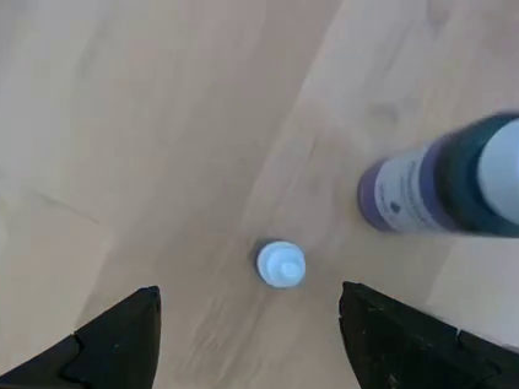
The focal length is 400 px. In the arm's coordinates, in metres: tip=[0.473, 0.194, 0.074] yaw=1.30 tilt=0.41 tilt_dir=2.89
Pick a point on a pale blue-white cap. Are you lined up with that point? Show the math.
Pale blue-white cap: at (282, 258)
Where the gripper would land: (235, 276)
Error right in the picture ~ 0.015 m
Error up in the picture ~ 0.008 m
Picture right, in the arm's axes = (cos(yaw), sin(yaw)) = (cos(1.30), sin(1.30)) = (0.267, 0.964)
Picture up, in the arm's axes = (-sin(yaw), cos(yaw)) = (-0.964, 0.267)
Move = error right * picture right + error up * picture up = 0.015 * (0.267, 0.964) + 0.008 * (-0.964, 0.267) = (-0.004, 0.017) m
Target = tip + move = (0.473, 0.194) + (-0.004, 0.017) = (0.469, 0.211) m
Length of the move = sqrt((-0.004)**2 + 0.017**2) = 0.017 m
Lined up (within 0.02 m)? 0.017 < 0.02, so yes
